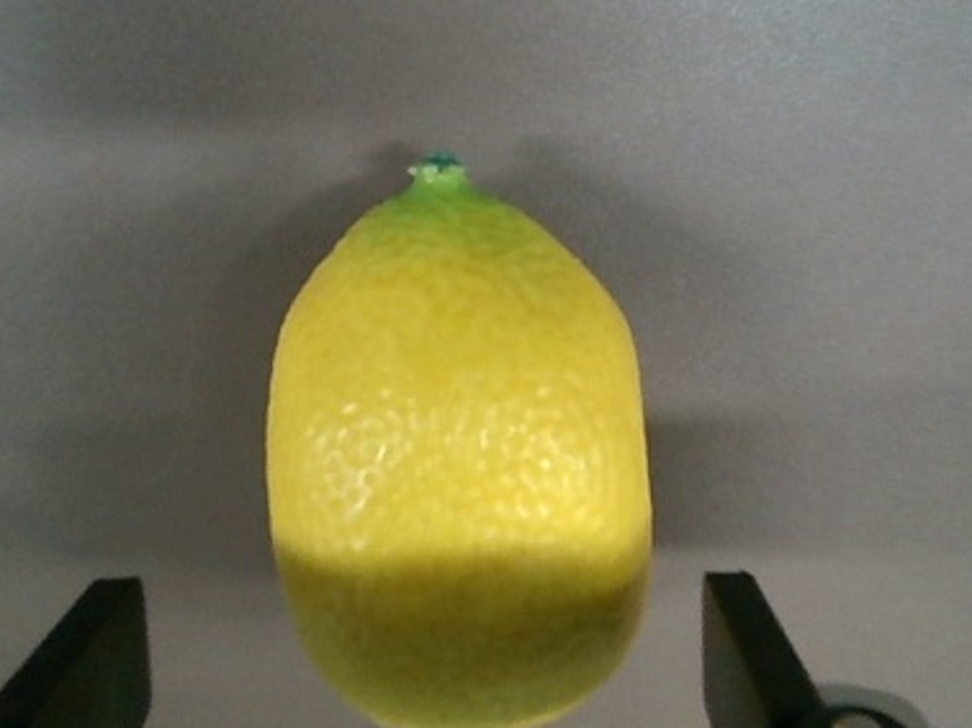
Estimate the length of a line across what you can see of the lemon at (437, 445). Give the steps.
Real span ≈ 5.3 cm
Endpoints: (268, 445), (644, 445)
Span in the image = 644 - 268 = 376 px
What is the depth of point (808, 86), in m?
0.172
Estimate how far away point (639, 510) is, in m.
0.141
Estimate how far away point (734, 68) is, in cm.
17.1
